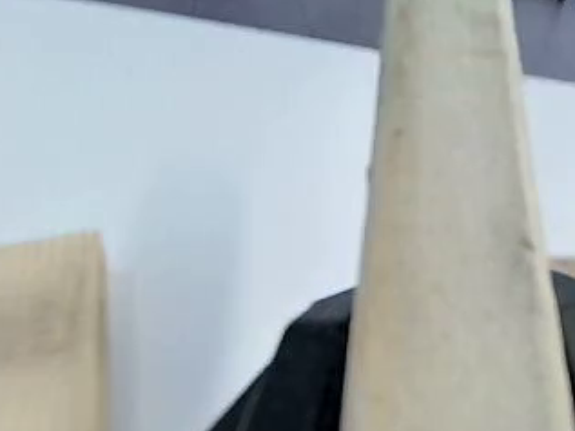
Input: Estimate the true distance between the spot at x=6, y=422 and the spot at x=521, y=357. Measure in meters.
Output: ~0.165 m
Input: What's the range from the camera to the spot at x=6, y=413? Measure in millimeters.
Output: Its depth is about 178 mm.
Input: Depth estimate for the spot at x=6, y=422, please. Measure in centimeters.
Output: Approximately 17.6 cm.
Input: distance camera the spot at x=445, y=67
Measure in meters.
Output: Somewhere near 0.086 m.
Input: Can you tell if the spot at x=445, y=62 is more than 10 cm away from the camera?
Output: No.
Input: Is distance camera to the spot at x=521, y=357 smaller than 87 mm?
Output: Yes.
